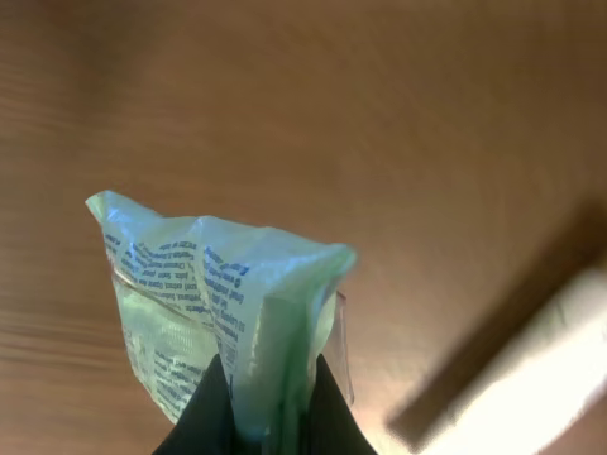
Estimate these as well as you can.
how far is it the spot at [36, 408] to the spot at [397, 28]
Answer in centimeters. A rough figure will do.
37 centimeters

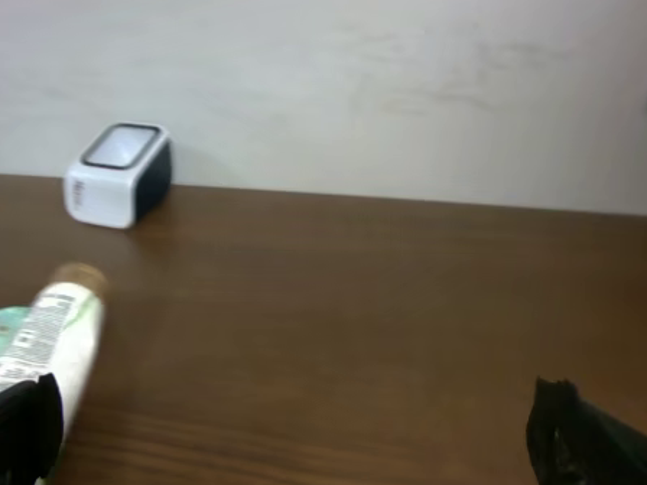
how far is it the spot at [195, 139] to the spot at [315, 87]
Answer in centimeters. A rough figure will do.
17 centimeters

